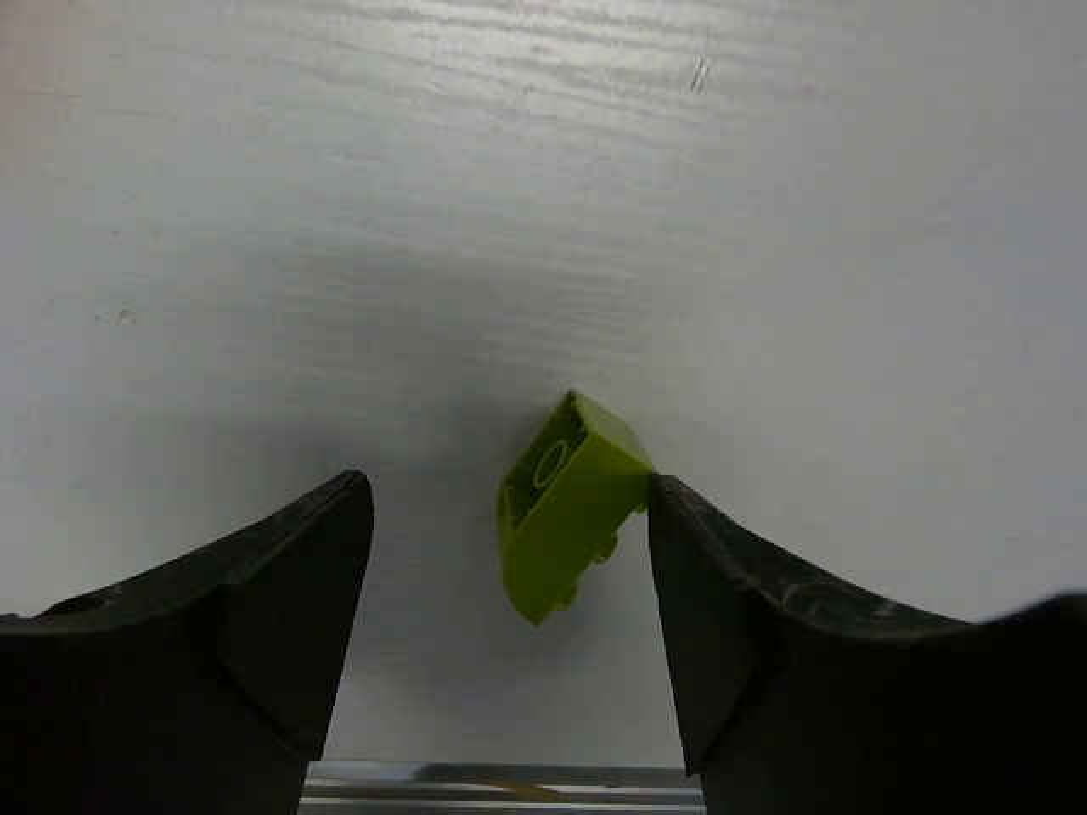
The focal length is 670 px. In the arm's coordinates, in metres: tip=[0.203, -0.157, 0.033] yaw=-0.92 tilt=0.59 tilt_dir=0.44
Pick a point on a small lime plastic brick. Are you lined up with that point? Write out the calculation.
Small lime plastic brick: at (568, 496)
Going straight down, the gripper lands at: (497, 446)
Error right in the picture ≈ 0.014 m
Error up in the picture ≈ 0.000 m
Picture right, in the arm's axes = (cos(yaw), sin(yaw)) = (cos(-0.92), sin(-0.92)) = (0.606, -0.796)
Picture up, in the arm's axes = (-sin(yaw), cos(yaw)) = (0.796, 0.606)
Move = error right * picture right + error up * picture up = 0.014 * (0.606, -0.796) + 0.000 * (0.796, 0.606) = (0.008, -0.011) m
Goal = tip + move = (0.203, -0.157) + (0.008, -0.011) = (0.211, -0.168) m
Length of the move = sqrt(0.008^2 + (-0.011)^2) = 0.014 m
Lined up (within 0.02 m)? 0.014 < 0.02, so yes
